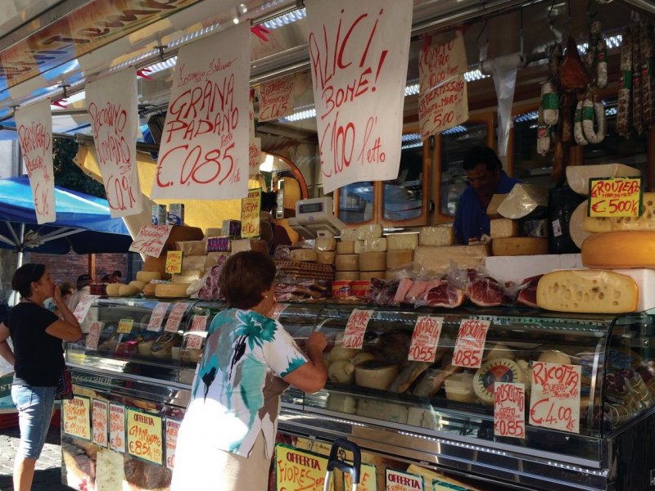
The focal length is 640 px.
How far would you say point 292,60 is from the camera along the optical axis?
12.3 ft

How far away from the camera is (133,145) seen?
11.8 feet

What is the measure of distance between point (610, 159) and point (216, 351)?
3309 millimetres

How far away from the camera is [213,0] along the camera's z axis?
2.81 metres

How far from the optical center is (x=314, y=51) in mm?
2565

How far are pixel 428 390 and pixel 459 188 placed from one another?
3027 millimetres

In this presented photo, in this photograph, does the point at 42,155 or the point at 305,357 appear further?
the point at 42,155

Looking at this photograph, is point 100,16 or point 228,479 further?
point 100,16

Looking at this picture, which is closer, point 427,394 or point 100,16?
point 427,394

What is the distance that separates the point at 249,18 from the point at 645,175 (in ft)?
9.24

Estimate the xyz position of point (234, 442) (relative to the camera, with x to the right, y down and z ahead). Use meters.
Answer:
(-0.33, 0.69, 2.23)

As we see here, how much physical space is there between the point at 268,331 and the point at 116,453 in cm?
217

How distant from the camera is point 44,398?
4.02 metres

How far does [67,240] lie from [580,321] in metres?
7.94

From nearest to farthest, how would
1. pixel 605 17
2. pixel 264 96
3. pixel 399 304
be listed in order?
pixel 399 304 → pixel 605 17 → pixel 264 96

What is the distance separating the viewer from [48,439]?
640 cm

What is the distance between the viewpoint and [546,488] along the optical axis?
2.00 metres

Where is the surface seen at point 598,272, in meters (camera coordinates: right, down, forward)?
(0.94, 0.09, 2.20)

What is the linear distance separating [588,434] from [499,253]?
1.01 meters

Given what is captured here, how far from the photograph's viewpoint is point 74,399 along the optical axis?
14.0ft

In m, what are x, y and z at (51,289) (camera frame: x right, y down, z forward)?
(-1.81, 0.29, 4.17)

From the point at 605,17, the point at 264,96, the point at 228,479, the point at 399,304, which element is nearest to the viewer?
the point at 228,479

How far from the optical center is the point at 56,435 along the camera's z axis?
6551mm
